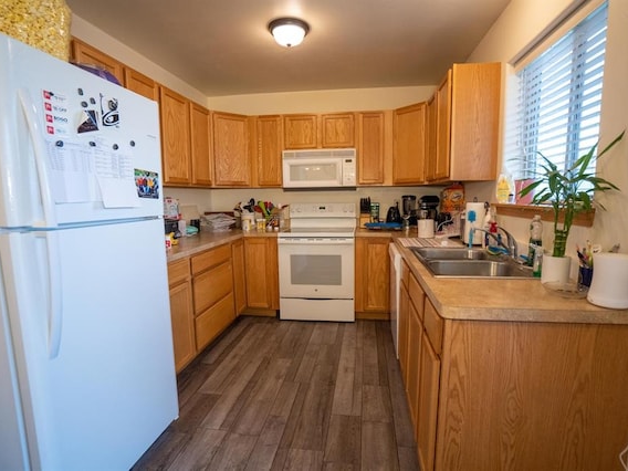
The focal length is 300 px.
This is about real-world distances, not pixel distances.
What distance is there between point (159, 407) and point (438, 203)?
280cm

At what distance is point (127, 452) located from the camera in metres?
1.35

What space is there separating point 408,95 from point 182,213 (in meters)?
2.71

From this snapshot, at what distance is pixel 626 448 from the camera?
95cm

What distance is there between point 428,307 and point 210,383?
1593mm

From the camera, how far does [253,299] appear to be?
10.3 feet

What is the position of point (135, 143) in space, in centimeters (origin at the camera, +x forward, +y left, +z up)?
(134, 76, 40)

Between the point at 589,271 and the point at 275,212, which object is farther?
the point at 275,212

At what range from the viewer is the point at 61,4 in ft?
3.74

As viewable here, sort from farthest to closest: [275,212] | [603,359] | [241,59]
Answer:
[275,212] → [241,59] → [603,359]

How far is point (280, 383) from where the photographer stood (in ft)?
6.69

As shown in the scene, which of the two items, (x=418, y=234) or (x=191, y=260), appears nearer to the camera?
(x=191, y=260)

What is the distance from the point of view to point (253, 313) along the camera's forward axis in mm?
3224

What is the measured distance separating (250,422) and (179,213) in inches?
78.7

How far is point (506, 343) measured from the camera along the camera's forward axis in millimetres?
970

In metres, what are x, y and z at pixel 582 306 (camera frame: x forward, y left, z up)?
(0.94, -0.87, -0.23)

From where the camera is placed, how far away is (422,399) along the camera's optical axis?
1.26m

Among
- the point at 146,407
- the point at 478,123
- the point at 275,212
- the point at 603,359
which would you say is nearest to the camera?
the point at 603,359

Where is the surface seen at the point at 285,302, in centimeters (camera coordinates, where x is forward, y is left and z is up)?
(304, 27, -67)

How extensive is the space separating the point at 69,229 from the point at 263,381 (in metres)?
1.50

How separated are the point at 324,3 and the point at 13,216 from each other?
1.89 m

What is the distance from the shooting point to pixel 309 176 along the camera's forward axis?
320cm

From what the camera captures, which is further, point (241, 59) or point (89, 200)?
point (241, 59)
